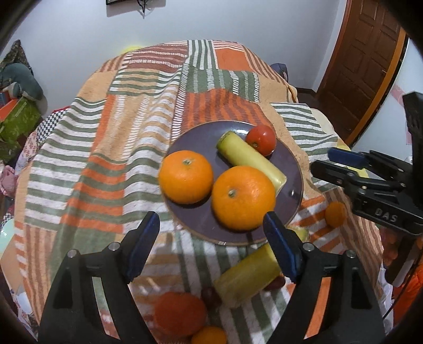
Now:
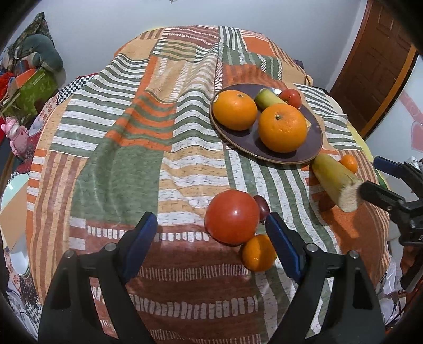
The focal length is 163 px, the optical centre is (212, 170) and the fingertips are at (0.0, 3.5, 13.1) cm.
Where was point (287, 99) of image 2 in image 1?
[256, 142]
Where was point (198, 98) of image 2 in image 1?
[146, 161]
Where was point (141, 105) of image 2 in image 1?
[90, 176]
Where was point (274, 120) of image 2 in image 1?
[227, 199]
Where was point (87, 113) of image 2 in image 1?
[47, 183]
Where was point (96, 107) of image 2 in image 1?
[54, 175]
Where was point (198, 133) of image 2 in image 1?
[145, 214]
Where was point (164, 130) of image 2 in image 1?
[116, 203]
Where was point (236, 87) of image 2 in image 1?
[194, 133]
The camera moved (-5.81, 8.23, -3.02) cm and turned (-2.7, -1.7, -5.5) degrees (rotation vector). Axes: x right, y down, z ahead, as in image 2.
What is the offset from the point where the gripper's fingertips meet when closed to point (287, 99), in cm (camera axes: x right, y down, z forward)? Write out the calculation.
In image 1: (256, 142)
Lens distortion: too large to triangulate
Depth: about 24.1 cm
Right of the camera: about 13.0 cm
Down from the camera: about -12.3 cm
Offset = (right, down, depth) - fingertips = (13.0, -12.3, 24.1) - (0.0, 3.5, 13.1) = (13.0, -15.8, 11.0) cm
Is that point where the fingertips would close? no
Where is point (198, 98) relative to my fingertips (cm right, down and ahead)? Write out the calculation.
In image 1: (146, 161)
Lens distortion: too large to triangulate
Depth: about 23.6 cm
Right of the camera: about -2.1 cm
Down from the camera: about -11.2 cm
Offset = (right, down, depth) - fingertips = (-2.1, -11.2, 23.6) - (0.0, 3.5, 13.1) = (-2.1, -14.7, 10.5) cm
Is that point where the fingertips would close? no
